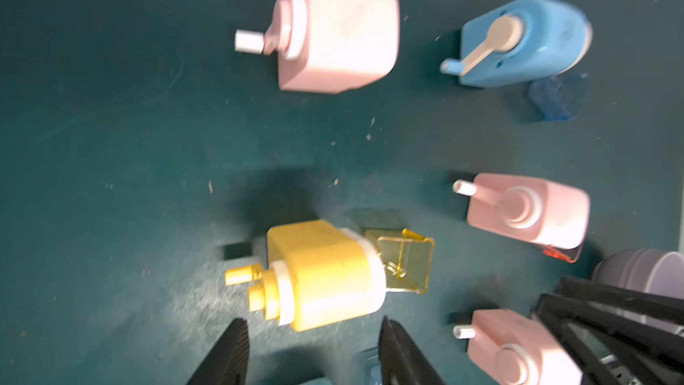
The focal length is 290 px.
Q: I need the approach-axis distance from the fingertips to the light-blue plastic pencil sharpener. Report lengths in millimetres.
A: 191
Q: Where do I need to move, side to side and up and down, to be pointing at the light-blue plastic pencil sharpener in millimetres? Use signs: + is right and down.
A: 171, -74
